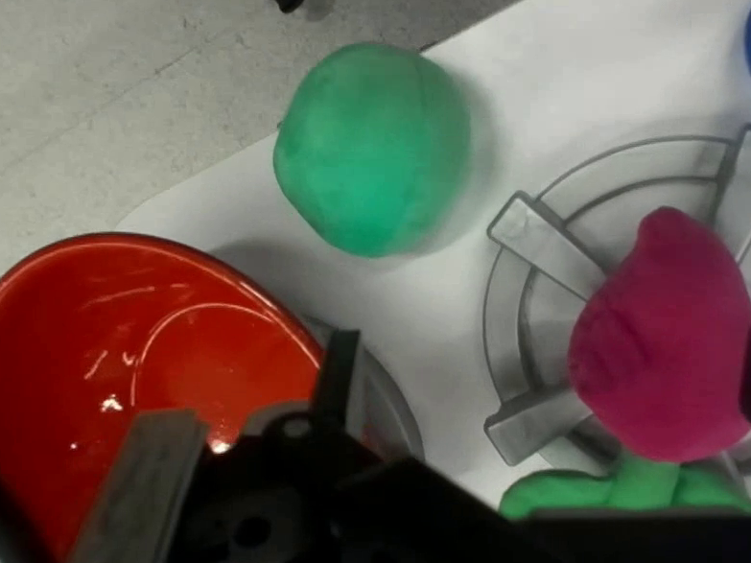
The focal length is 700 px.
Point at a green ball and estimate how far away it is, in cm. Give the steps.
Pixel: (373, 139)
Opposite edges: (322, 236), (426, 59)
Apparent span = sqrt((426 - 322)^2 + (236 - 59)^2) = 205 px
Actual span: about 6.3 cm
Depth = focal length * actual span / apparent span = 700 * 6.3 / 205 = 21.5 cm
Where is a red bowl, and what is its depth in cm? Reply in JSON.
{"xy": [121, 328], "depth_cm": 27.6}
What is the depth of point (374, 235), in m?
0.219
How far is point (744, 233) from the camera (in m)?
0.212
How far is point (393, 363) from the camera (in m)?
0.277
